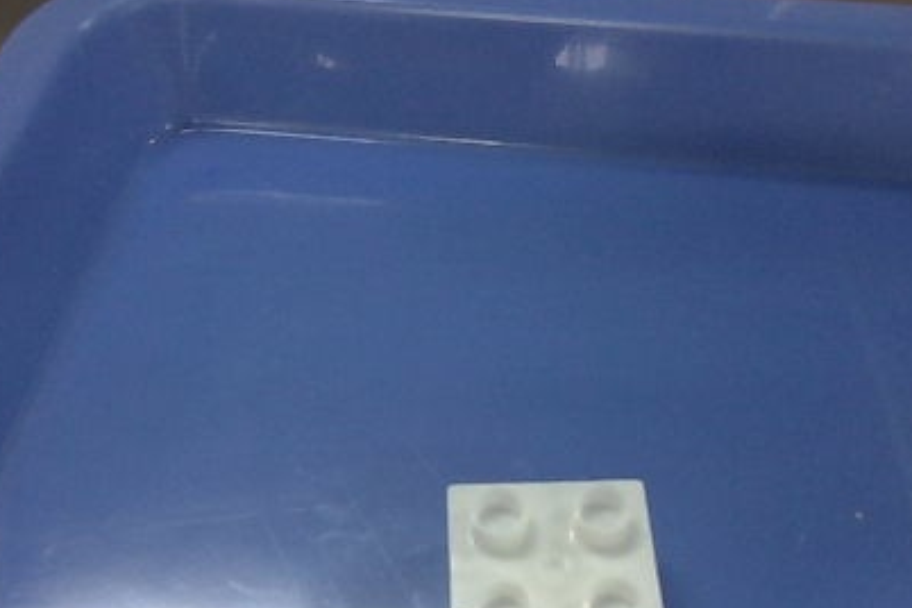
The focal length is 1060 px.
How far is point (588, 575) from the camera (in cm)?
16.1
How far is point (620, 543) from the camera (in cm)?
16.3
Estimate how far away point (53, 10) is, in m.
0.234
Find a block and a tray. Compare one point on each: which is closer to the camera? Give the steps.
Block: pixel (552, 559), depth ≈ 16.3 cm
Tray: pixel (273, 252), depth ≈ 23.1 cm
Compare the depths: 16.3 < 23.1
Closer: block
